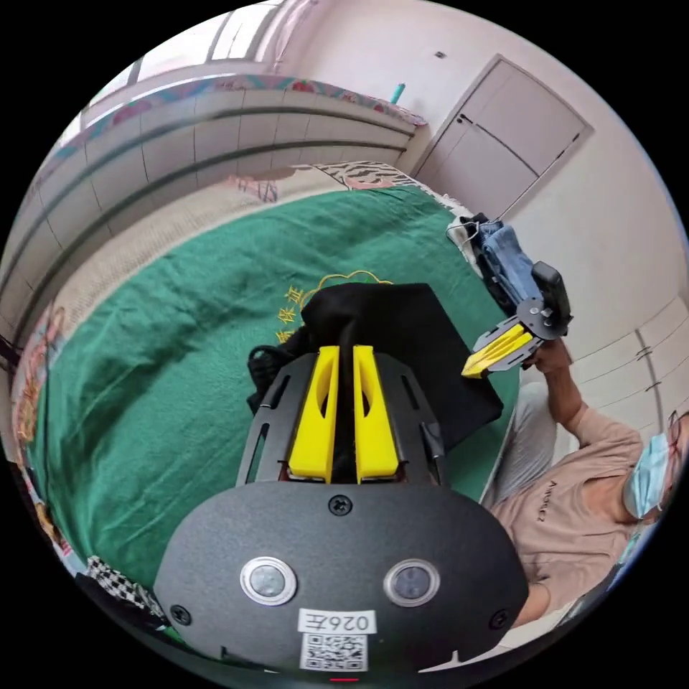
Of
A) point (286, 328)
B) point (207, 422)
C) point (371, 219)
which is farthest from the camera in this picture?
point (371, 219)

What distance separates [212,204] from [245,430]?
69.5 centimetres

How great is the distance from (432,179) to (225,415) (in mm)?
3768

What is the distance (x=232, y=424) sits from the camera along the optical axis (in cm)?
30.6

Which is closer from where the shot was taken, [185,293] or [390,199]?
[185,293]

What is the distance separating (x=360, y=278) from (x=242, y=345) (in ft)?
1.124

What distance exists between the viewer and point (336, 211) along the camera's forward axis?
0.584 m

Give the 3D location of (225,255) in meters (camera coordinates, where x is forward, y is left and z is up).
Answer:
(0.399, 0.289, 0.228)

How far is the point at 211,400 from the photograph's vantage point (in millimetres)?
311

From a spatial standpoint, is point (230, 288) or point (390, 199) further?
point (390, 199)

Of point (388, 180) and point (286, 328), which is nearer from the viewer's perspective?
point (286, 328)

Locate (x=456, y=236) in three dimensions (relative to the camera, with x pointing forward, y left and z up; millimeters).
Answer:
(785, -519, 541)

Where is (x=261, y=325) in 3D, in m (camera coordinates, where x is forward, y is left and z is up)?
(0.396, 0.176, 0.053)

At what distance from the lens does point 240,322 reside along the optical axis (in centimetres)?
38.3

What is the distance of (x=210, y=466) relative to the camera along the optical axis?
26.6 cm

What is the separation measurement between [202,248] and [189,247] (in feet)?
0.133

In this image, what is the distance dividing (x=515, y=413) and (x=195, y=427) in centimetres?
91.1

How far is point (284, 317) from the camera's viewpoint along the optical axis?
16.49 inches

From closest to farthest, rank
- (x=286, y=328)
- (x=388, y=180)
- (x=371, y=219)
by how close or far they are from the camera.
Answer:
(x=286, y=328) → (x=371, y=219) → (x=388, y=180)

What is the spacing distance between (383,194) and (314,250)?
553 millimetres

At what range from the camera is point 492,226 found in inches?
29.59

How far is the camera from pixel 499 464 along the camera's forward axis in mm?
469

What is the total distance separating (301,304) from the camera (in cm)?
44.1
